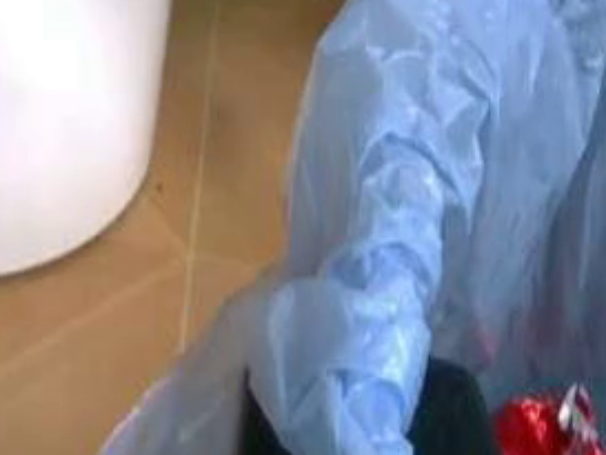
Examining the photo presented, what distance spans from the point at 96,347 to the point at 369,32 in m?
0.46

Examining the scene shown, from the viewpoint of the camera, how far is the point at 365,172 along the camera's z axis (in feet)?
0.34

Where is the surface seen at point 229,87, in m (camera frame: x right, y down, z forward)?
(-0.078, -0.109, 0.778)

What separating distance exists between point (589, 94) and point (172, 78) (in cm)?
62.9

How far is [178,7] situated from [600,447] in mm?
703

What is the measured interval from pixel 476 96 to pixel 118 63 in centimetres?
45.0

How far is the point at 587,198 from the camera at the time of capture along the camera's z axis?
0.19m

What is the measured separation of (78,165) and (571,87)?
438 mm

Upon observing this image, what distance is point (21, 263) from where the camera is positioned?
21.42 inches

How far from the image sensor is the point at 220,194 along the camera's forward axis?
2.217 ft

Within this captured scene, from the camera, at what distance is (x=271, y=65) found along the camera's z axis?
0.82m

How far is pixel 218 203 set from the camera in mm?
667

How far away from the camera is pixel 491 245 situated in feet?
0.60

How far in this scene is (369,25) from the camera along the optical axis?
0.12 m

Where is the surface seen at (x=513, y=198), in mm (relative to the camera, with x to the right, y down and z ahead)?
(51, -5, 177)

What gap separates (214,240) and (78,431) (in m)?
0.19

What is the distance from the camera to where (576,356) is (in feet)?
0.70

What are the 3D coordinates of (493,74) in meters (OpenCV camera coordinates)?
(0.033, -0.019, 0.127)
